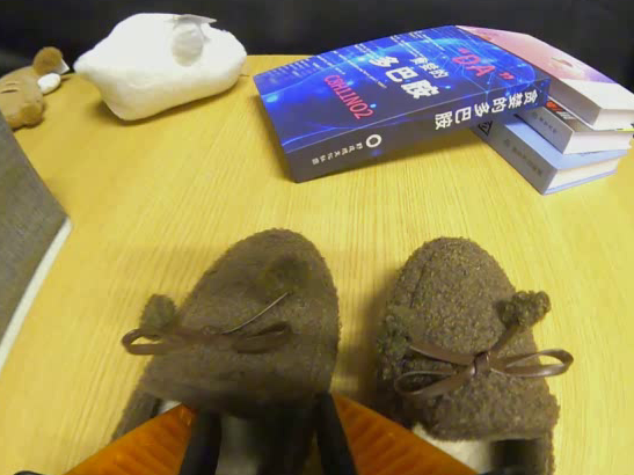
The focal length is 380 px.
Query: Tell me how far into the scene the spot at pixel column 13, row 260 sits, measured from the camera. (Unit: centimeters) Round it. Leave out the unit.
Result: 20
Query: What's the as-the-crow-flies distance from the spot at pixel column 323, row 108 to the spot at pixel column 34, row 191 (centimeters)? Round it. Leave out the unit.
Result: 25
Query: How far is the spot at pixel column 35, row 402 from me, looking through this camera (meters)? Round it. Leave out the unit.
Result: 0.17
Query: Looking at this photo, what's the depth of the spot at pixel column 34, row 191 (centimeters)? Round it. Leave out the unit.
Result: 22
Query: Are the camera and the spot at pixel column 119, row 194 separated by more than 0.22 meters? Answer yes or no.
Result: Yes.
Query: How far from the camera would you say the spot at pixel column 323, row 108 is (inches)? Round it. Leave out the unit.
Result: 12
